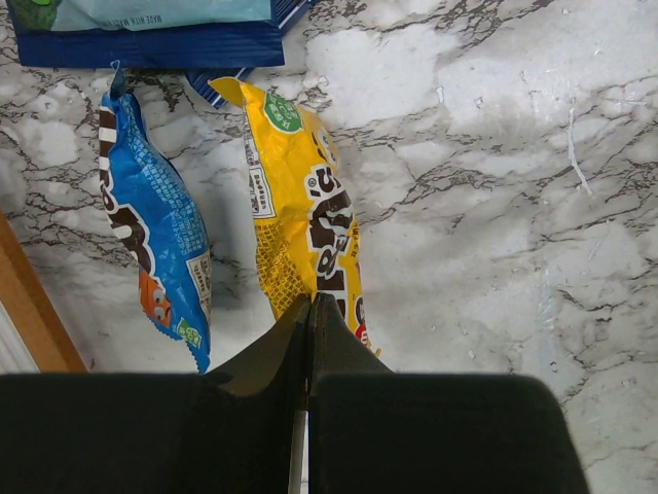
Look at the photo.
Operator: Distance of the point at 37,298 from the lens? Tell me briefly.
Robot: Roughly 19.0 centimetres from the viewpoint.
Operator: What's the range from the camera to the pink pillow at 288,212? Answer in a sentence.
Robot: I don't see the pink pillow anywhere in the frame.
Operator: Locate a blue packet and estimate the distance from the camera (cm).
Robot: 154,237, 15.9 centimetres
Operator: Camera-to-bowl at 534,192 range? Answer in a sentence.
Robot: I don't see the bowl anywhere in the frame.
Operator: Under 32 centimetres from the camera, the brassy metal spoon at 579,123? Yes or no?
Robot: The camera can't see the brassy metal spoon from here.
Operator: Point to a yellow packet, then give the depth in cm.
Robot: 308,221, 14.2 centimetres
Operator: Tell me if the point at 26,297 is beyond 8 centimetres from the camera. Yes or no?
Robot: Yes.
